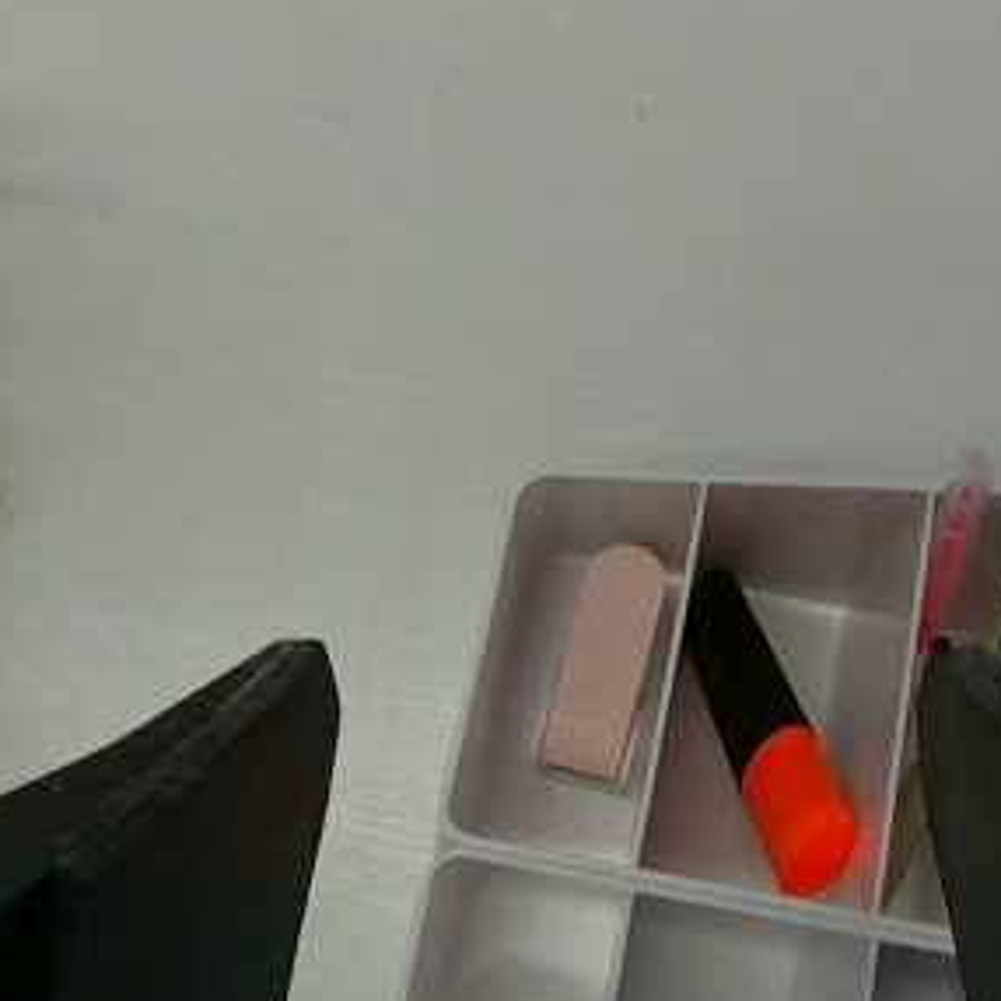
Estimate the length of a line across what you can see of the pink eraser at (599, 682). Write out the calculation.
True span: about 6.3 cm
Edges: (579, 774), (630, 546)
Span in pixels = sqrt((630 - 579)^2 + (774 - 546)^2) = 234 px
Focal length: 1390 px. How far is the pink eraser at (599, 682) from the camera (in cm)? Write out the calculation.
Depth = focal length * true span / span in pixels = 1390 * 6.3 / 234 = 37.4 cm
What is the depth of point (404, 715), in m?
0.405
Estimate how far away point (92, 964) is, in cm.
8.5
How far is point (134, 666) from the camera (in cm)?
40.8
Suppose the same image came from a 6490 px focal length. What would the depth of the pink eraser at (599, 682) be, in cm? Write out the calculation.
Depth = focal length * true span / span in pixels = 6490 * 6.3 / 234 = 174.7 cm
